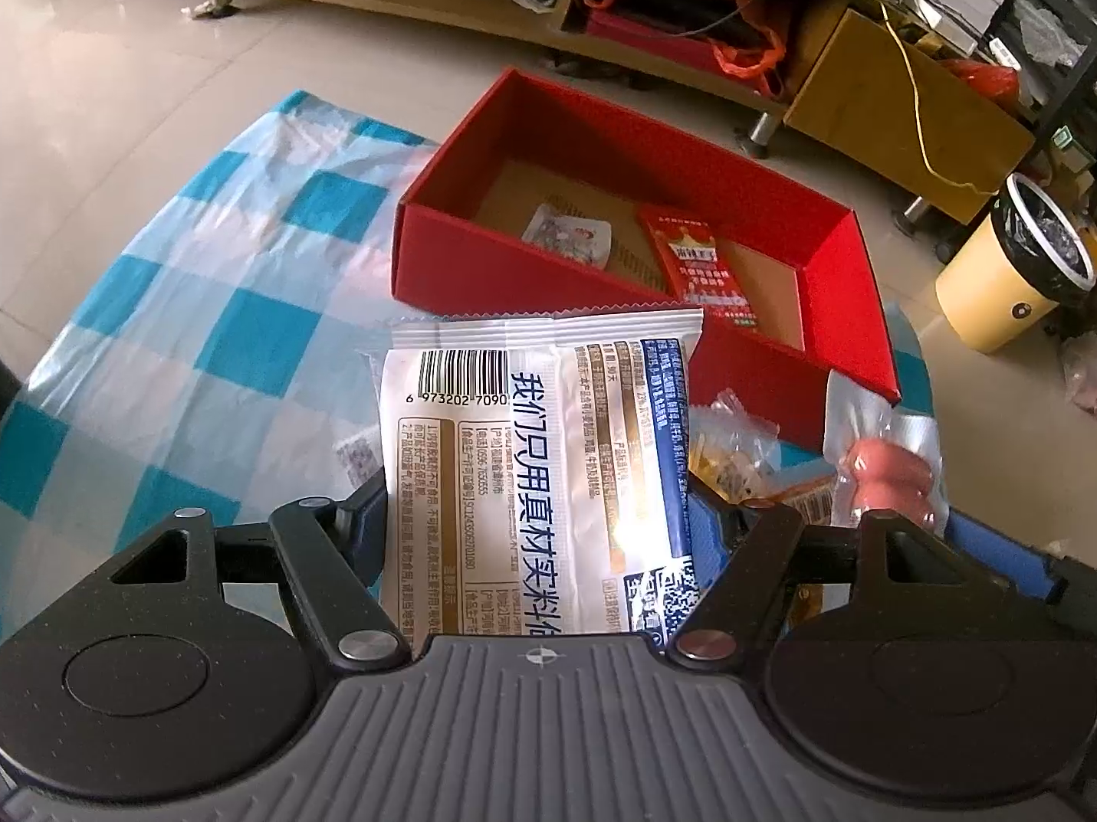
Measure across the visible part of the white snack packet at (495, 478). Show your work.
Real size ≈ 6.9 cm
Edge pixels: (386, 478), (685, 478)
Size in the image = 685 - 386 = 299 px
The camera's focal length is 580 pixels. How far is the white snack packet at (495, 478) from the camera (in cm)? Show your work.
Distance = focal length * real size / size in the image = 580 * 6.9 / 299 = 13.4 cm
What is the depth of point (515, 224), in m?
0.377
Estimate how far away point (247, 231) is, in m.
0.316
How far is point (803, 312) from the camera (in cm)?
39.7
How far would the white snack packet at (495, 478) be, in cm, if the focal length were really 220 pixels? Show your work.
Distance = focal length * real size / size in the image = 220 * 6.9 / 299 = 5.1 cm
